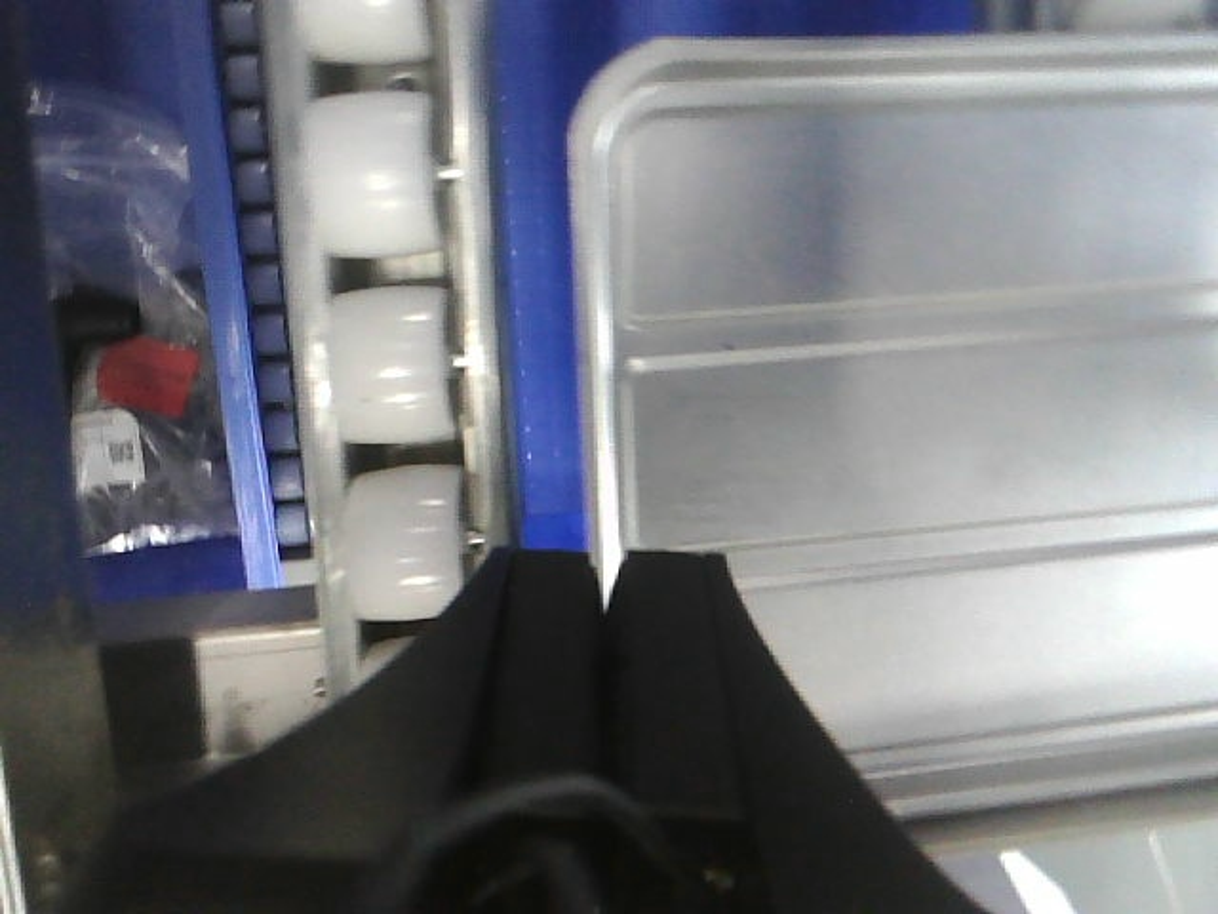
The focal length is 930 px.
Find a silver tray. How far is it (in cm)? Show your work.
Location: (899, 294)
Edges: (894, 42), (894, 804)
Size in the image = 804 - 42 = 762 px
Actual size: about 15.4 cm
Distance from the camera = focal length * actual size / size in the image = 930 * 15.4 / 762 = 18.8 cm
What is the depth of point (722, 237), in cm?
17.3
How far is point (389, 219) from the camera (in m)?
0.181
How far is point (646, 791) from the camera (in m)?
0.070
